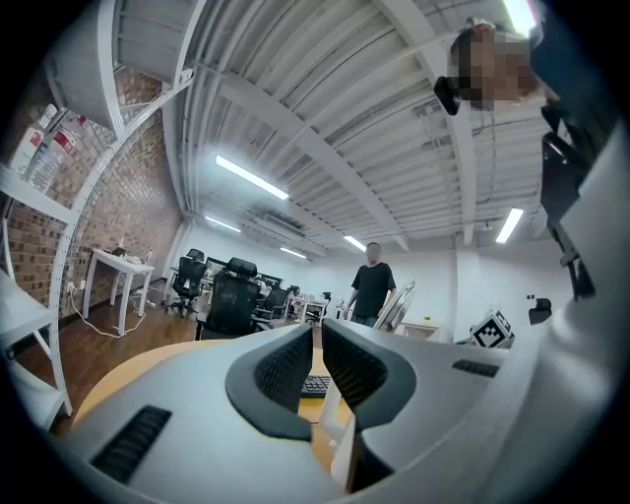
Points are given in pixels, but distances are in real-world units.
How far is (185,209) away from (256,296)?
12.891ft

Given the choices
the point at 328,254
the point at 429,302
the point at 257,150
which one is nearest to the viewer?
the point at 257,150

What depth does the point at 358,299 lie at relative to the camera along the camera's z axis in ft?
5.68

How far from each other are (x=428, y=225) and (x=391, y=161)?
1969mm

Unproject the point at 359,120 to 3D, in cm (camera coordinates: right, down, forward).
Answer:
(49.0, -149.0, 131.3)

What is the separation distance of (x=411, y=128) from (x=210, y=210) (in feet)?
15.59

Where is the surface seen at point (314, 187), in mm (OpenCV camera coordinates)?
(-33, -1185, 2575)

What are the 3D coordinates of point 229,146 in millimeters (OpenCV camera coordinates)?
(-1355, -1670, 1841)

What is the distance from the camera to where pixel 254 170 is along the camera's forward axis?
2.35m

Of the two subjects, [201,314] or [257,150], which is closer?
[201,314]

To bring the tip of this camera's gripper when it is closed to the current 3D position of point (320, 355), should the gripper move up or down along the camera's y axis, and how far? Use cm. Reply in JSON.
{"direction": "down", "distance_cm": 44.3}

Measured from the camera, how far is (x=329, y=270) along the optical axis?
4933 millimetres

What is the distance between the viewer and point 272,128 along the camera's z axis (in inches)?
61.40

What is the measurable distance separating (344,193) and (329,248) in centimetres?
308.2

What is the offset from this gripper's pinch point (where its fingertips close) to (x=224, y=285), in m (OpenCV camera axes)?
(-0.907, 0.278, 1.201)

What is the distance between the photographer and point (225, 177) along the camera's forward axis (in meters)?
2.58

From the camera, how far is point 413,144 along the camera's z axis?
137.9 centimetres

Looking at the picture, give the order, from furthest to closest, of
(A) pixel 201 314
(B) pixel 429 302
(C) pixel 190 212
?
(C) pixel 190 212
(B) pixel 429 302
(A) pixel 201 314

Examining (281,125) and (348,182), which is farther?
(348,182)

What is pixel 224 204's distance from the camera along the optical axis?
11.494 ft

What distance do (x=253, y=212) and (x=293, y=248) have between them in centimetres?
166.3

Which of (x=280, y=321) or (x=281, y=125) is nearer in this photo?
(x=281, y=125)

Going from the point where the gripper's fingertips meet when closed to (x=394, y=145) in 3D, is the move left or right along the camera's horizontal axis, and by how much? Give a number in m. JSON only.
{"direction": "right", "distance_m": 0.959}

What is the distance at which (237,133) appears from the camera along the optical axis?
1.63 metres

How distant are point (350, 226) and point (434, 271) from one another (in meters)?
2.34

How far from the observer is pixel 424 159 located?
152.3 centimetres

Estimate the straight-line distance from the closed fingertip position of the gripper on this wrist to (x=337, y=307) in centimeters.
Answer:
379.6
